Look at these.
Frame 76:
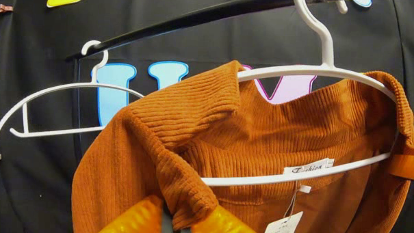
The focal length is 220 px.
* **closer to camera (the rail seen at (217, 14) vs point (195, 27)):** The rail seen at (217, 14)
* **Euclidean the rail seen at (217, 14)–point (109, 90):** 55.8 centimetres
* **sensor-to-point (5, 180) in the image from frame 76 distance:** 62.6 centimetres
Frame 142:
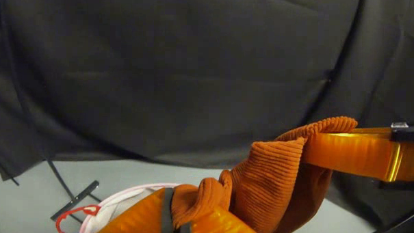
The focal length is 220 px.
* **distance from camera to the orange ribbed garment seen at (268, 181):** 13.8 centimetres
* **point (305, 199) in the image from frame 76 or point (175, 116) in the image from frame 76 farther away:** Point (305, 199) in the image from frame 76
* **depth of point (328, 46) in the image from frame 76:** 15.9 centimetres
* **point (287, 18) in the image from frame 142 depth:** 61.9 centimetres
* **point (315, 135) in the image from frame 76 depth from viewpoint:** 19.8 centimetres
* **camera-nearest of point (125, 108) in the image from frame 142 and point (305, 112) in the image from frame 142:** Point (125, 108) in the image from frame 142
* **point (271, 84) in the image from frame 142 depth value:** 76.1 centimetres
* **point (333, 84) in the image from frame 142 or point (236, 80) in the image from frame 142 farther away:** Point (333, 84) in the image from frame 142
